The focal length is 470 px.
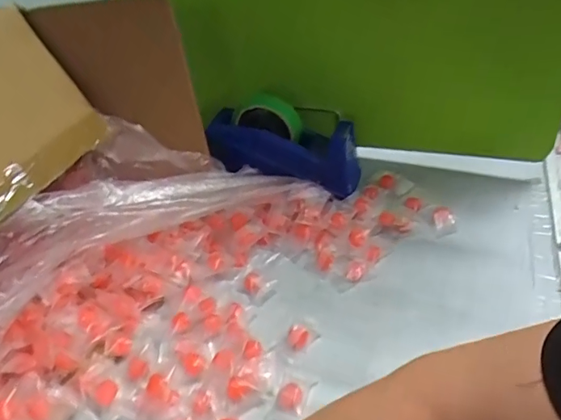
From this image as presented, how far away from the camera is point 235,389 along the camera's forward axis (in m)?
0.43

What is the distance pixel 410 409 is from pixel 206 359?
258 mm

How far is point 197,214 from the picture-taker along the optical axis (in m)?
0.52

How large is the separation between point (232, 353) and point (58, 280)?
200mm

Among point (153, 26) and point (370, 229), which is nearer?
point (153, 26)

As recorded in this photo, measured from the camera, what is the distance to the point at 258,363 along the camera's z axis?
44.5 cm

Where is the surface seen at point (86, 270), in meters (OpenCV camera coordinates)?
(-0.211, 0.067, 0.509)

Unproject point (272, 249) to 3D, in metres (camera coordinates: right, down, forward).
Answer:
(-0.011, 0.050, 0.587)

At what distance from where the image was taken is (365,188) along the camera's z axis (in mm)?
643

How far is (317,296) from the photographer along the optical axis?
532 millimetres

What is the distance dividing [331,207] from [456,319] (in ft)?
0.65

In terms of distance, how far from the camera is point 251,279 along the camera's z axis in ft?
1.77

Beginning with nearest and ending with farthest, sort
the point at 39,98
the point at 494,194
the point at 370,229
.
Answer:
the point at 39,98 → the point at 370,229 → the point at 494,194

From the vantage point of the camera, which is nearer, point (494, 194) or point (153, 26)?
point (153, 26)

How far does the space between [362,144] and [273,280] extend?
1.015ft

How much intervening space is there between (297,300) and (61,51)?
36.6 cm

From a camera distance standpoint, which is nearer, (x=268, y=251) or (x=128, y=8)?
(x=128, y=8)

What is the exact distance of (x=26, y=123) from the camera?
1.646ft

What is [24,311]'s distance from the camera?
0.46 m

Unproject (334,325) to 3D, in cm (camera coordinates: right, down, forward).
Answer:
(5.6, 12.2, 48.8)

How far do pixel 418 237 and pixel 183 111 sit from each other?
0.32 metres

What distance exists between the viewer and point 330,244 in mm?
565

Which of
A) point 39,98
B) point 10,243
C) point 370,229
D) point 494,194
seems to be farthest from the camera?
point 494,194
